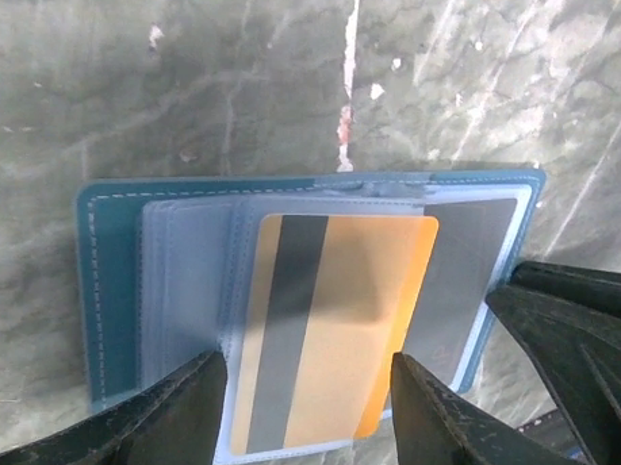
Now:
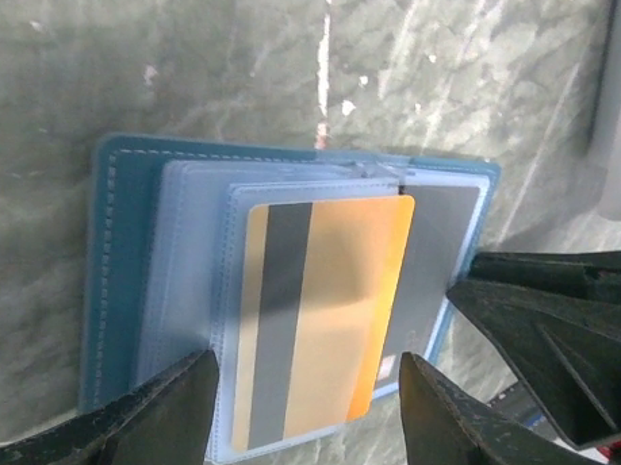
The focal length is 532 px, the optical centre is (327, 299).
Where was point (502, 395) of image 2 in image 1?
[538, 421]
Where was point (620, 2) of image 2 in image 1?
out of view
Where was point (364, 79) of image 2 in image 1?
[397, 61]
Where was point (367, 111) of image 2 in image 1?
[398, 97]
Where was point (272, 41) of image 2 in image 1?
[293, 10]
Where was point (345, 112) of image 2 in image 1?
[373, 96]
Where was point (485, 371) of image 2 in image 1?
[519, 392]
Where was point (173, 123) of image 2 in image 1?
[179, 90]
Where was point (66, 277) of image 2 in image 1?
[58, 240]
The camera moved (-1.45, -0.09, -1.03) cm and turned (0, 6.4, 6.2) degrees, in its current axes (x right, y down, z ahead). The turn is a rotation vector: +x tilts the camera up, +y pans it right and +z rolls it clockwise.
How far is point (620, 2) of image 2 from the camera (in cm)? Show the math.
Same point in image 1: out of view, so can't triangulate
Depth ≈ 22.4 cm
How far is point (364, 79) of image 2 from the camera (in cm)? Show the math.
Same point in image 1: (397, 61)
Lens distortion: small
With the camera's turn undone = (397, 61) rotated by (0, -6.4, -6.2) degrees = (311, 59)
Disparity in x = 311 - 364 = -53 px
Pixels from centre = 311 - 327 = -16 px
Depth = (focal length × move right - pixels from centre × move ahead) / disparity = (532 × (-1.45) - (-16) × (-1.03)) / (-53) = (-771.4 - 16.48) / (-53) = -787.88 / (-53) = 14.9 cm
